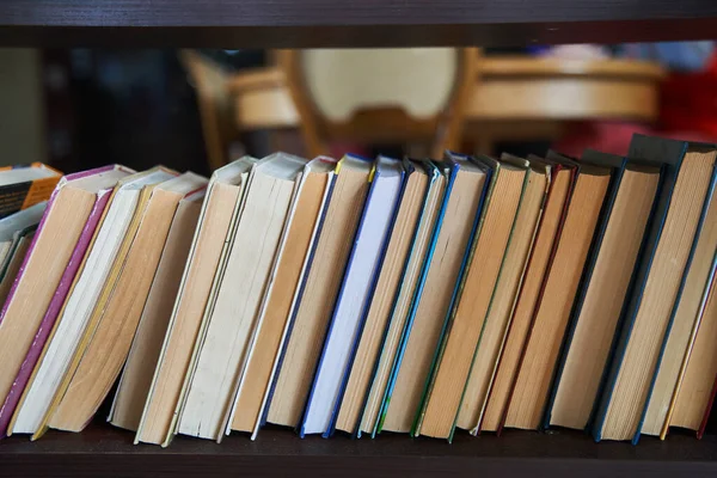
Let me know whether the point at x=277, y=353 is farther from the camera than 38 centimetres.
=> yes
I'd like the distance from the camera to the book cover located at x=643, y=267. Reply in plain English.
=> Relative to the camera, the book cover located at x=643, y=267 sits at a depth of 73.8 centimetres.
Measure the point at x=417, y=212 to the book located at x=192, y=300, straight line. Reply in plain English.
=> The 3D distance between the point at x=417, y=212 and the book located at x=192, y=300 comes to 16.6 centimetres.
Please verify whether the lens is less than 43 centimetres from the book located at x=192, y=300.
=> no
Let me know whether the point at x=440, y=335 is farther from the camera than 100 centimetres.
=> no
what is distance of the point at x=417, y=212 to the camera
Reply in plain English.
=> The camera is separated from the point at x=417, y=212 by 73.1 centimetres.
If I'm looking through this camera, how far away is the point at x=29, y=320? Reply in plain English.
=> Looking through the camera, the point at x=29, y=320 is about 73.1 centimetres away.
